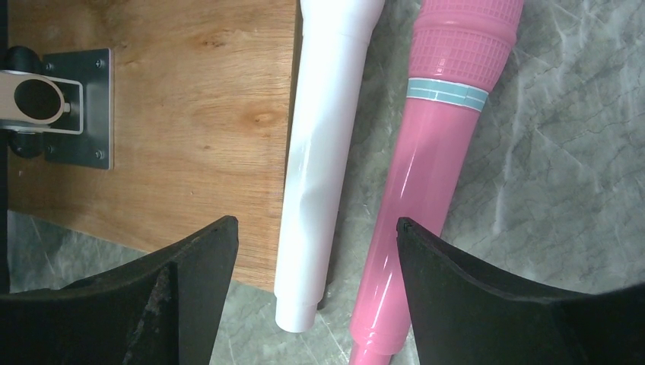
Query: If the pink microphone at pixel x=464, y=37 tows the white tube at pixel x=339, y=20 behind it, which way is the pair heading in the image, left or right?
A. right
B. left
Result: A
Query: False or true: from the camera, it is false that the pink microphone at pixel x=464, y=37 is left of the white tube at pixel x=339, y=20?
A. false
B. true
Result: B
